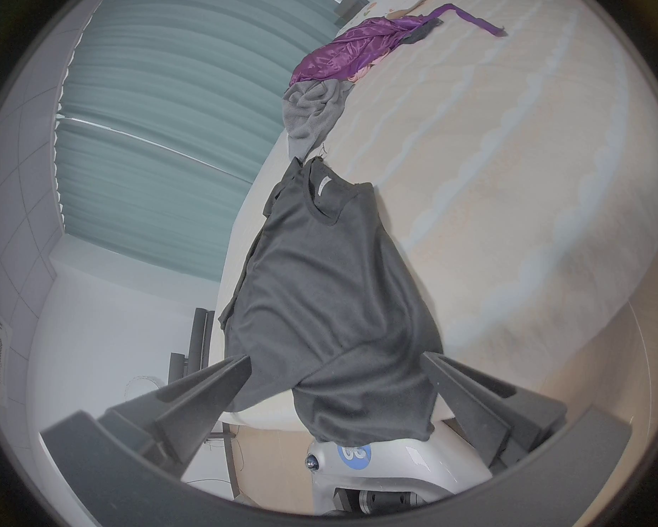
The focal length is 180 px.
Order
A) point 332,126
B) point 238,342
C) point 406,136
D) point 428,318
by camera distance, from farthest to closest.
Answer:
point 238,342, point 332,126, point 406,136, point 428,318

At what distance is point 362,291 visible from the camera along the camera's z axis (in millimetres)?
152

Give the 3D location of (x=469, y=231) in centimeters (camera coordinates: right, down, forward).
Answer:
(8.8, -2.1, 9.8)

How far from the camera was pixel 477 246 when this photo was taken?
0.302 ft

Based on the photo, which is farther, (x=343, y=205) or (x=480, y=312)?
(x=343, y=205)

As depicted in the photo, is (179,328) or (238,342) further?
(179,328)

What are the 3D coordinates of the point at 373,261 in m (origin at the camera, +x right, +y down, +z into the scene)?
(0.035, -0.002, 0.144)

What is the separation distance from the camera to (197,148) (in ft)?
3.942

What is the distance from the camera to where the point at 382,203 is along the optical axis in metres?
0.167

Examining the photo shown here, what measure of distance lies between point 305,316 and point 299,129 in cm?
37.5

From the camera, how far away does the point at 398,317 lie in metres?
0.119

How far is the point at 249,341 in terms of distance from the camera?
332mm

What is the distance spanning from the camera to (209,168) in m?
1.362

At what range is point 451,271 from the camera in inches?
4.02

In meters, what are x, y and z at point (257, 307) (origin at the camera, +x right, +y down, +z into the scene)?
(-0.139, 0.085, 0.339)

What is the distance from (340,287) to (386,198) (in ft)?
0.310

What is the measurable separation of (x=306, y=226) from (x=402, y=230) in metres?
0.160

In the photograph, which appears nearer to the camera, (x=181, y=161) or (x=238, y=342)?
(x=238, y=342)

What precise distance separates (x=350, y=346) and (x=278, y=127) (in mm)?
1705

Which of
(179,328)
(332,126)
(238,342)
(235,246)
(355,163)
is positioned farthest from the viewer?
(179,328)

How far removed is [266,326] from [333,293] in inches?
6.54

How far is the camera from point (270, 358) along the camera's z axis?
24.6 centimetres

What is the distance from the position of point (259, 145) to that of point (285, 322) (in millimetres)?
1647
